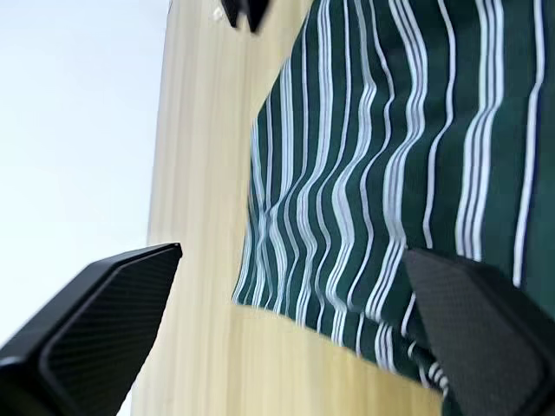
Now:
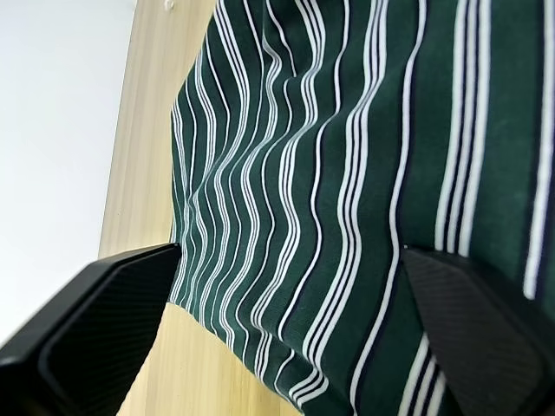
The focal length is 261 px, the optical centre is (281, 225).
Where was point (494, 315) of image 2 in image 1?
on the gripper
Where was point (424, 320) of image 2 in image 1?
on the gripper
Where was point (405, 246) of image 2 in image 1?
on the gripper
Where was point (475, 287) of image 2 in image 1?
on the gripper
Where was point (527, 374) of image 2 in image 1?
on the gripper
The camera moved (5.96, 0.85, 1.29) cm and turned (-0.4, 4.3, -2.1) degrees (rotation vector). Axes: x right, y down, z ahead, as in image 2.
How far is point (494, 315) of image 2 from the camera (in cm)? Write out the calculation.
Same point in image 1: it moves with the camera, so can't triangulate
Depth by eye ~ 5.0 cm
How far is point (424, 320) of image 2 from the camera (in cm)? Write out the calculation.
Same point in image 1: it moves with the camera, so can't triangulate
Depth by eye ~ 7.1 cm
